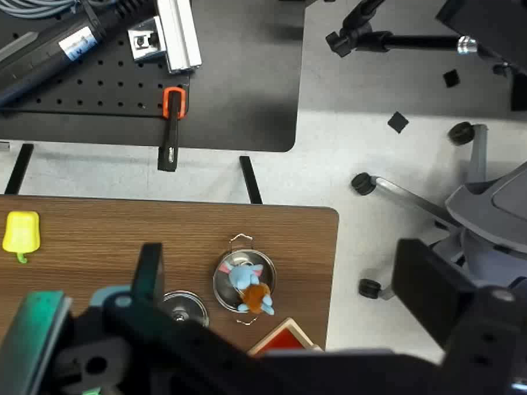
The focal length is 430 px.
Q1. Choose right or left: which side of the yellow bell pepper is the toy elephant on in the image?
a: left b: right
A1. b

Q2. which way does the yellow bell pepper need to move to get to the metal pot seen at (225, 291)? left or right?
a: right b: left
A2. a

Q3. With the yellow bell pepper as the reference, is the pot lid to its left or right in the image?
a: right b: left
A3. a

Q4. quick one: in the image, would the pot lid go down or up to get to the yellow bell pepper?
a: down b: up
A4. b

